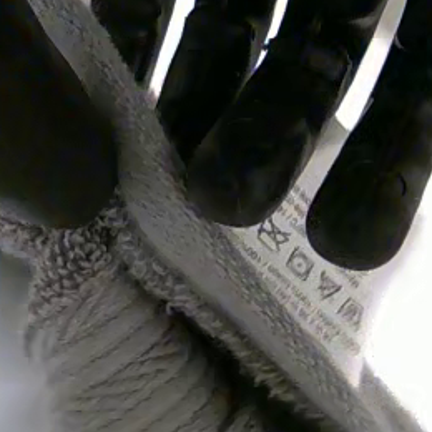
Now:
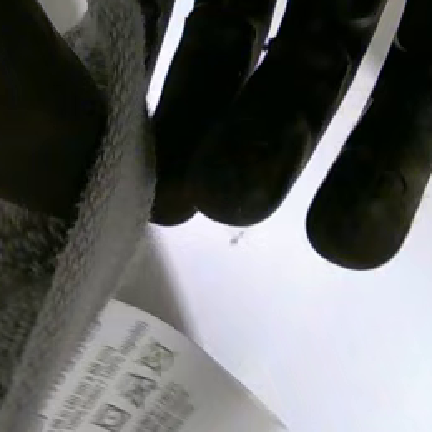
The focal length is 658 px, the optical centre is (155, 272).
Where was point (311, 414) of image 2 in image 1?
[408, 363]
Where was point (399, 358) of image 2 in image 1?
out of view
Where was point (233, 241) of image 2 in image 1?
hidden
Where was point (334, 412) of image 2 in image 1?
[431, 357]
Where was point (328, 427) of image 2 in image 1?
[429, 373]
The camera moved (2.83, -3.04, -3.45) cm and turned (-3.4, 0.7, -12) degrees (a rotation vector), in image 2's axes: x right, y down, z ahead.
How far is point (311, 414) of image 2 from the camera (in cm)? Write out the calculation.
Same point in image 1: (408, 363)
Lens distortion: small
Without the rotation = (408, 363) rotated by (3.4, -0.7, 12) degrees = (377, 372)
Parallax in x = 377 − 311 = 66 px
Pixels from centre = 377 − 155 = 222 px
Depth = (focal length × move right − pixels from centre × move ahead) ÷ parallax = (658 × 2.83 − 222 × (-3.45)) ÷ 66 = (1862.14 − (-765.9)) ÷ 66 = 2628.04 ÷ 66 = 39.8 cm
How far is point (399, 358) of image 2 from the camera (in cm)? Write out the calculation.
Same point in image 1: out of view, so can't triangulate
Estimated depth ≈ 47.8 cm
